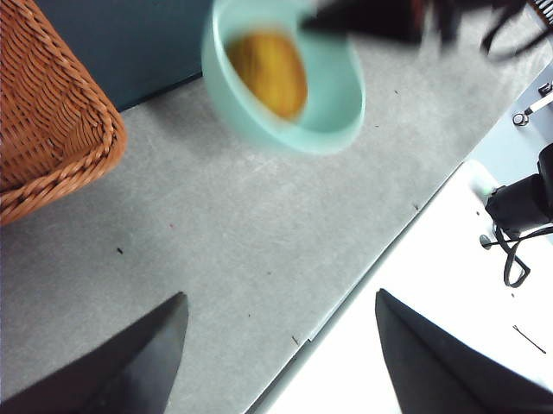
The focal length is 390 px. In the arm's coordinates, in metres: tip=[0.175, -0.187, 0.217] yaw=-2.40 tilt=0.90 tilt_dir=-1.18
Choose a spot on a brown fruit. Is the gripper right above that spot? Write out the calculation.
Brown fruit: at (265, 59)
Where the gripper would land: (177, 361)
Gap right in the image ≈ 0.026 m
Gap up in the image ≈ 0.213 m
Image right, in the arm's axes = (cos(yaw), sin(yaw)) = (cos(-2.40), sin(-2.40)) = (-0.737, -0.675)
Image up, in the arm's axes = (-sin(yaw), cos(yaw)) = (0.675, -0.737)
Move = gap right * image right + gap up * image up = 0.026 * (-0.737, -0.675) + 0.213 * (0.675, -0.737) = (0.125, -0.175) m
New position = tip + move = (0.175, -0.187) + (0.125, -0.175) = (0.300, -0.362) m
Length of the move = sqrt(0.125^2 + (-0.175)^2) = 0.215 m
Lined up (within 0.02 m)? 0.215 >= 0.02, so no
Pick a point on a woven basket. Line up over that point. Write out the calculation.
Woven basket: at (62, 131)
Where the gripper would land: (177, 361)
Gap right in the image ≈ -0.105 m
Gap up in the image ≈ 0.146 m
Image right, in the arm's axes = (cos(yaw), sin(yaw)) = (cos(-2.40), sin(-2.40)) = (-0.737, -0.675)
Image up, in the arm's axes = (-sin(yaw), cos(yaw)) = (0.675, -0.737)
Move = gap right * image right + gap up * image up = -0.105 * (-0.737, -0.675) + 0.146 * (0.675, -0.737) = (0.176, -0.037) m
New position = tip + move = (0.175, -0.187) + (0.176, -0.037) = (0.351, -0.224) m
Length of the move = sqrt(0.176^2 + (-0.037)^2) = 0.180 m
Lined up to begin with (within 0.02 m)? 0.180 >= 0.02, so no
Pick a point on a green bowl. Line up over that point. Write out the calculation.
Green bowl: at (329, 122)
Where the gripper would land: (177, 361)
Gap right in the image ≈ 0.090 m
Gap up in the image ≈ 0.184 m
Image right, in the arm's axes = (cos(yaw), sin(yaw)) = (cos(-2.40), sin(-2.40)) = (-0.737, -0.675)
Image up, in the arm's axes = (-sin(yaw), cos(yaw)) = (0.675, -0.737)
Move = gap right * image right + gap up * image up = 0.090 * (-0.737, -0.675) + 0.184 * (0.675, -0.737) = (0.058, -0.196) m
New position = tip + move = (0.175, -0.187) + (0.058, -0.196) = (0.233, -0.383) m
Length of the move = sqrt(0.058^2 + (-0.196)^2) = 0.204 m
Lined up to begin with (within 0.02 m)? 0.204 >= 0.02, so no
